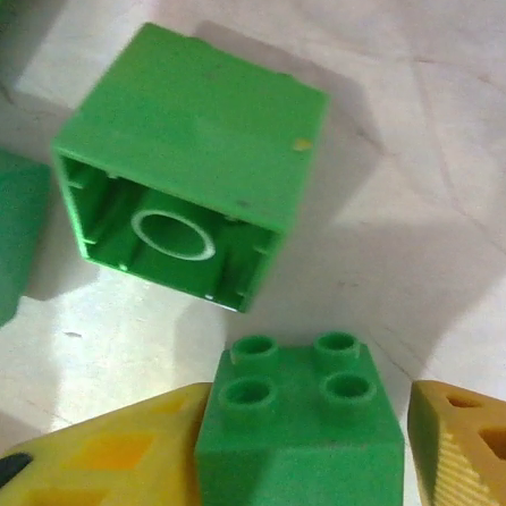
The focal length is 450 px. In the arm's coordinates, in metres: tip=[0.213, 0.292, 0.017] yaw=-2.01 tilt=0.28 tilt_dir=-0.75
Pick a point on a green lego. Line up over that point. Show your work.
Green lego: pixel (298, 423)
Spot straight below the gripper: (314, 406)
Gap right in the picture ≈ -0.004 m
Gap up in the picture ≈ 0.009 m (measured parallel to the ground, though from here the point appears below the landing spot)
Picture right, in the arm's axes = (cos(yaw), sin(yaw)) = (cos(-2.01), sin(-2.01)) = (-0.425, -0.905)
Picture up, in the arm's axes = (-sin(yaw), cos(yaw)) = (0.905, -0.425)
Move = gap right * picture right + gap up * picture up = -0.004 * (-0.425, -0.905) + 0.009 * (0.905, -0.425) = (0.010, 0.000) m
New position = tip + move = (0.213, 0.292) + (0.010, 0.000) = (0.223, 0.292) m
Distance to move = sqrt(0.010^2 + 0.000^2) = 0.010 m
Lined up already (within 0.02 m)? 0.010 < 0.02, so yes
